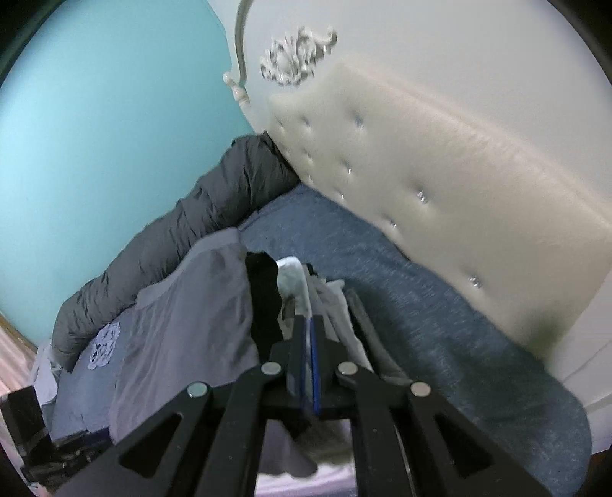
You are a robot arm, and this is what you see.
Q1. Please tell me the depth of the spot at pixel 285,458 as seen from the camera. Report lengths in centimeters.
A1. 9 centimeters

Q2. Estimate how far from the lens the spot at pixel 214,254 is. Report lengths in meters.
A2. 0.21 meters

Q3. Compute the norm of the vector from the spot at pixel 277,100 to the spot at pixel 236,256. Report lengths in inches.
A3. 20 inches

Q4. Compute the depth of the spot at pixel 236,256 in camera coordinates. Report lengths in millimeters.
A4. 204 millimeters

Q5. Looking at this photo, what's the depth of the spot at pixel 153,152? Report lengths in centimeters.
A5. 89 centimeters

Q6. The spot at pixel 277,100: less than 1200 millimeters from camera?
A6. yes

